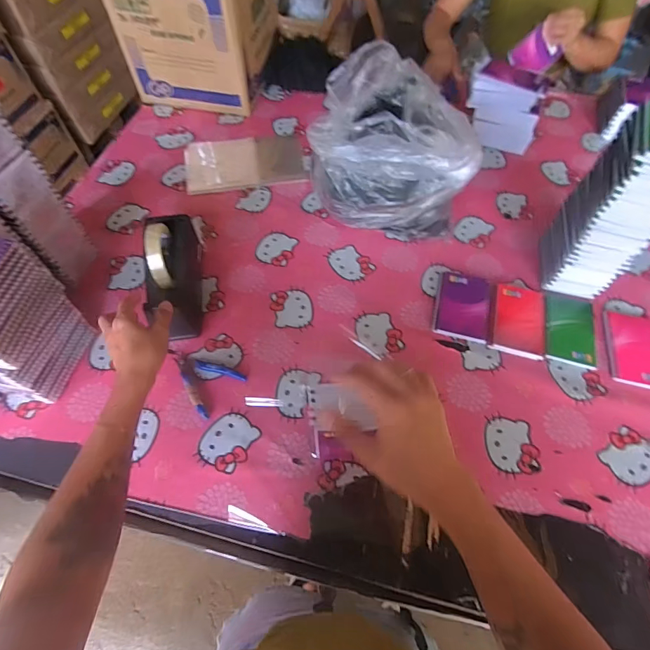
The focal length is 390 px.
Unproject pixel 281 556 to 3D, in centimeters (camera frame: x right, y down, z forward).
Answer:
(-5.6, 29.9, 50.9)

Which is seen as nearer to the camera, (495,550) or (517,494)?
(495,550)

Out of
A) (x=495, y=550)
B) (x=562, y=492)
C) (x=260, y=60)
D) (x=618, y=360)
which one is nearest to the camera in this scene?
(x=495, y=550)

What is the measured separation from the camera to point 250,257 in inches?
29.79

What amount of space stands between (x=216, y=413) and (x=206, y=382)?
2.16 inches

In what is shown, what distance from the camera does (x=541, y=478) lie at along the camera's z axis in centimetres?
55.7

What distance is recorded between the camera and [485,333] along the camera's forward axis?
26.22 inches

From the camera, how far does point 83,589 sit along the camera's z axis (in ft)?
1.126

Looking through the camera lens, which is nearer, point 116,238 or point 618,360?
point 618,360

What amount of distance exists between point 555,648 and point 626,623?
27.3 cm

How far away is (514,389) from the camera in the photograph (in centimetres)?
62.5

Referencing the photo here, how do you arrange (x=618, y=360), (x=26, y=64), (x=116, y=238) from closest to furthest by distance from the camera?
(x=618, y=360)
(x=116, y=238)
(x=26, y=64)

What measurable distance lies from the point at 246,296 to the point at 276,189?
0.289 metres

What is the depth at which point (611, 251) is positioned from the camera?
0.613 m

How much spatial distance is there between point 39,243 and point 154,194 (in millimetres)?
280

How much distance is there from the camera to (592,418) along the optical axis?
1.977 ft

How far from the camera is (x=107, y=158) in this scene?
91.7 centimetres

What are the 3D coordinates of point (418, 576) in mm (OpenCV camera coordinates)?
(118, 316, 496)

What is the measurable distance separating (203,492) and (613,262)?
715mm

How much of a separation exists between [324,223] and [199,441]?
0.481m

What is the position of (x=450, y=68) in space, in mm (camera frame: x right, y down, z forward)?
(332, -681, 1047)

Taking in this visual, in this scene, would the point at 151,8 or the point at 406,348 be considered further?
the point at 151,8

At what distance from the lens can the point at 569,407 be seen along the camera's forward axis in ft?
1.996
